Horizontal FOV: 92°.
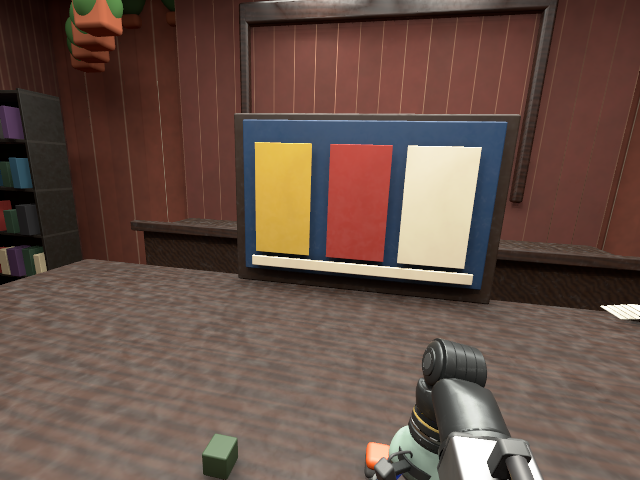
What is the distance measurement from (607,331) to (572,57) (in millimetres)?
2754

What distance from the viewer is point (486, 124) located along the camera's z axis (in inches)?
48.15

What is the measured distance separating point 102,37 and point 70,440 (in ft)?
10.691

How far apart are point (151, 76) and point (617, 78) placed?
486.9 centimetres

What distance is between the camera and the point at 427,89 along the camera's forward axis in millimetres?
3023

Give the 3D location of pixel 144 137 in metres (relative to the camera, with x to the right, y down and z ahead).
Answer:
(-2.288, -1.336, 4.062)

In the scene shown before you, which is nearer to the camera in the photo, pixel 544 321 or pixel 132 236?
pixel 544 321

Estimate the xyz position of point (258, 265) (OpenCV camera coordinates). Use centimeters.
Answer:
(-30.4, 12.6, 154.3)

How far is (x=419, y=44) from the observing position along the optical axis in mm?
2954

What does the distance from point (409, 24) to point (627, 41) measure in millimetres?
1833

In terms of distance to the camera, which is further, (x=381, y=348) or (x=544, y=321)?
(x=544, y=321)

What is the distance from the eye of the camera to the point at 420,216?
4.320 ft

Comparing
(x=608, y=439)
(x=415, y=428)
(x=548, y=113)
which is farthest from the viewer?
(x=548, y=113)

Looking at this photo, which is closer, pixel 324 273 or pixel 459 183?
pixel 459 183

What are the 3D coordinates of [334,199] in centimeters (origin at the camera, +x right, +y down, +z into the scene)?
(6.4, -17.8, 137.0)

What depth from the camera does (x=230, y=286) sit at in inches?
58.91

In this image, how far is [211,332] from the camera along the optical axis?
1083 millimetres

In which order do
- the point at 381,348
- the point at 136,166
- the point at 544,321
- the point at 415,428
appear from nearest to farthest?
the point at 415,428, the point at 381,348, the point at 544,321, the point at 136,166

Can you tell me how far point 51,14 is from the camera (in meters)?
3.939

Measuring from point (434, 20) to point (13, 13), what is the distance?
466.6 centimetres

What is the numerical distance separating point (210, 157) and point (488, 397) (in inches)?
147.16

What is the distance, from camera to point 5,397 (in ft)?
2.486

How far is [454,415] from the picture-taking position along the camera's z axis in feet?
1.028
